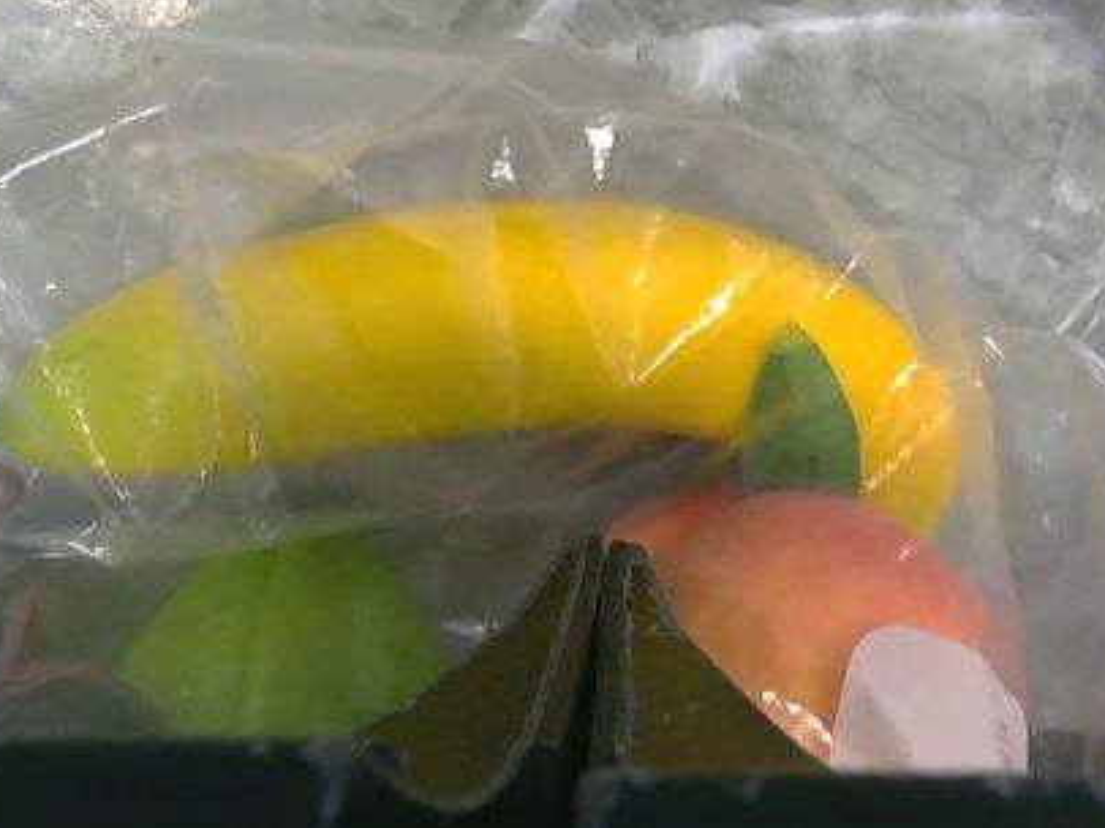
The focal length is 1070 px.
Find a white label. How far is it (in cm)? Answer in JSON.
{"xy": [924, 704], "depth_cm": 13.6}
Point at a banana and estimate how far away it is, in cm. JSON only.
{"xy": [453, 320], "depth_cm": 13.8}
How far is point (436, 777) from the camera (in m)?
0.071
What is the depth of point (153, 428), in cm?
13.3
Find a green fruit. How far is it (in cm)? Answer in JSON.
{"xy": [303, 635], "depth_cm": 13.9}
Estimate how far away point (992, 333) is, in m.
0.227
